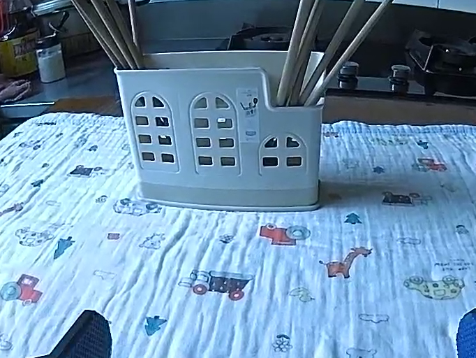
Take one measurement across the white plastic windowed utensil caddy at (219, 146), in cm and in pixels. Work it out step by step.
Physical size ≈ 15.7 cm
Edge pixels: (219, 51), (219, 208)
Size in the image = 208 − 51 = 157 px
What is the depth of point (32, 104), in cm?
78.0
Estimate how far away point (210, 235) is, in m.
0.39
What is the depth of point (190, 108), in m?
0.38
